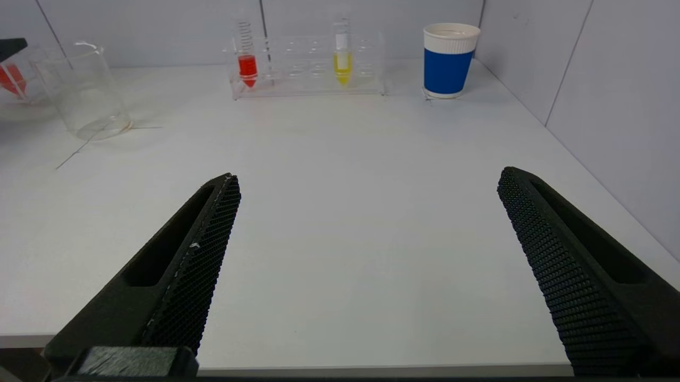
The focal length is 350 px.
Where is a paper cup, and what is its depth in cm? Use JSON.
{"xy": [447, 67], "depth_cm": 48.4}
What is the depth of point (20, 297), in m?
0.261
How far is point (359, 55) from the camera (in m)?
0.520
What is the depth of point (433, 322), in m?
0.235
